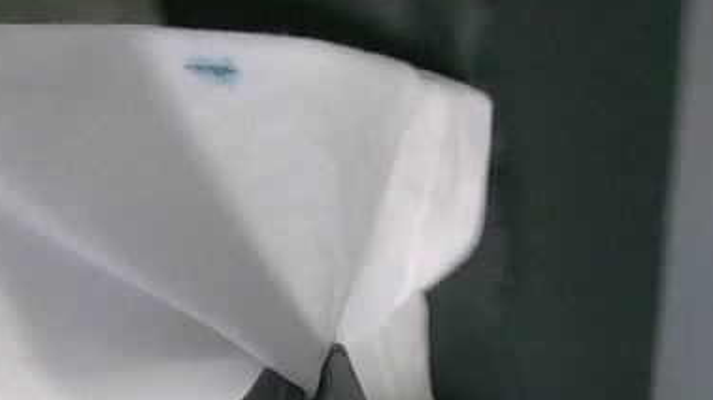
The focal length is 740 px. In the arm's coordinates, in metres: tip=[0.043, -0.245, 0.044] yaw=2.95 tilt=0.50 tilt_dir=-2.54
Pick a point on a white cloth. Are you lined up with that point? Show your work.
White cloth: at (108, 223)
Where the gripper would land: (294, 317)
Offset right in the picture ~ -0.035 m
Offset up in the picture ~ 0.022 m
Picture right, in the arm's axes = (cos(yaw), sin(yaw)) = (cos(2.95), sin(2.95)) = (-0.982, 0.190)
Picture up, in the arm's axes = (-sin(yaw), cos(yaw)) = (-0.190, -0.982)
Move = offset right * picture right + offset up * picture up = -0.035 * (-0.982, 0.190) + 0.022 * (-0.190, -0.982) = (0.030, -0.028) m
Target = tip + move = (0.043, -0.245) + (0.030, -0.028) = (0.073, -0.273) m
Length of the move = sqrt(0.030**2 + (-0.028)**2) = 0.041 m
Lined up (within 0.02 m)? 0.041 >= 0.02, so no
